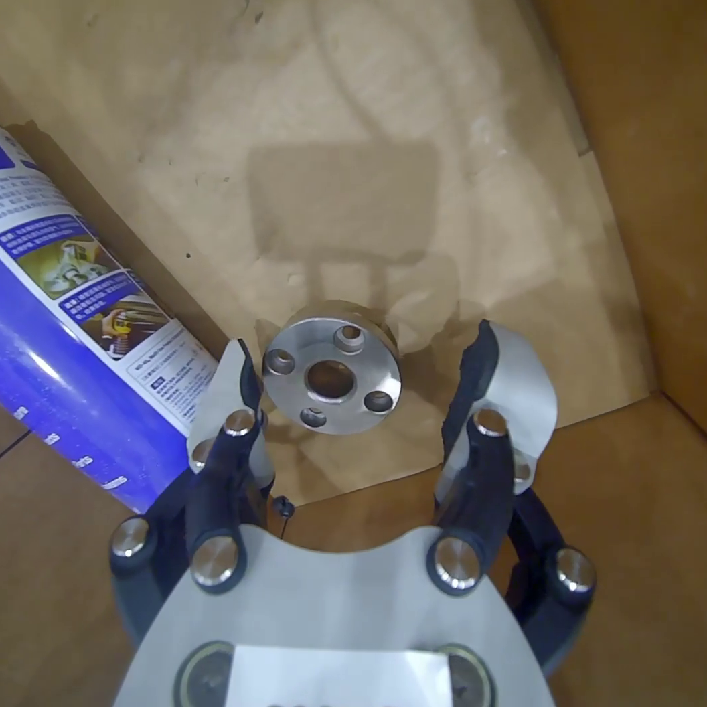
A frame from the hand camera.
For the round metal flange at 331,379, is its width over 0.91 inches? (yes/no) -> Yes.
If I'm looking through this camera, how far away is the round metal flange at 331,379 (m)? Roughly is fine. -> 0.12 meters.
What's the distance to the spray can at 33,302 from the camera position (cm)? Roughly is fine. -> 9 centimeters.
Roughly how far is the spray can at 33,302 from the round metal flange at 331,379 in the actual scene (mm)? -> 96 millimeters.
